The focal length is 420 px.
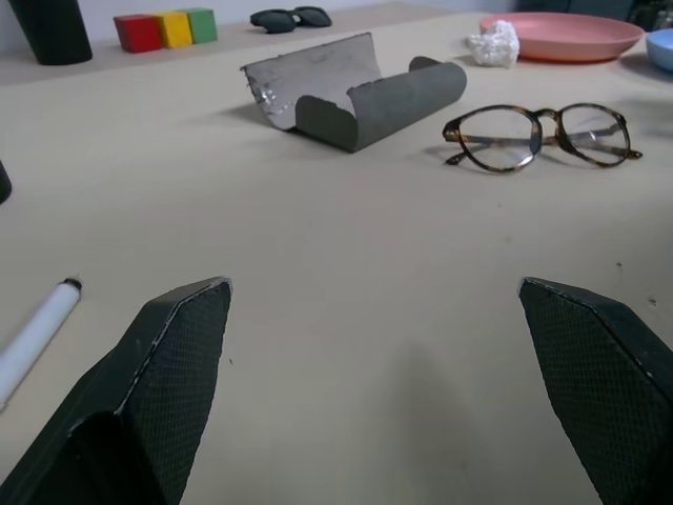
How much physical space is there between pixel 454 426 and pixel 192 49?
1.927ft

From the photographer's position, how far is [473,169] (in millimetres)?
256

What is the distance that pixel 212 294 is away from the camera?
0.090 metres

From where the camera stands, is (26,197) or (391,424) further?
(26,197)

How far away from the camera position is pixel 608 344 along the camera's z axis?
68 millimetres

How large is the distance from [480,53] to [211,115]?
0.311 m

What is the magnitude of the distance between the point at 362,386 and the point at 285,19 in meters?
0.671

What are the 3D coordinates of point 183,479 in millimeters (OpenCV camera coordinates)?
(-26, 39, 71)

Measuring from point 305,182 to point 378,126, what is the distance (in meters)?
0.078

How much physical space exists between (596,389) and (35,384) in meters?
0.158

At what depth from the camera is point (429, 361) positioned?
5.52 inches

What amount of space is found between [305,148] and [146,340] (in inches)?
9.18

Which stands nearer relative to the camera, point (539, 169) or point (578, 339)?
point (578, 339)

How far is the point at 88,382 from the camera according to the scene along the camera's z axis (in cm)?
6.1

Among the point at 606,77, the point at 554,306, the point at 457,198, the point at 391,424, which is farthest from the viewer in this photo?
the point at 606,77

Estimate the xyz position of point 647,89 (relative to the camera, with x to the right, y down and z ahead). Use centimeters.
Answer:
(29.3, -15.5, 39.0)

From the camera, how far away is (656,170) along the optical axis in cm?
25.4

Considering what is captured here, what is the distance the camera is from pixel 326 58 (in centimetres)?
35.7

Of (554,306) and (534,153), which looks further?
(534,153)

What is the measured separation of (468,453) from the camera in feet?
0.370

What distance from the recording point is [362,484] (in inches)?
4.23

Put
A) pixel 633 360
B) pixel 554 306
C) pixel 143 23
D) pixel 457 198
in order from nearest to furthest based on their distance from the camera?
pixel 633 360, pixel 554 306, pixel 457 198, pixel 143 23

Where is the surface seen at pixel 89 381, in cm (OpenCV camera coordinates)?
(-3.6, 1.9, 6.1)
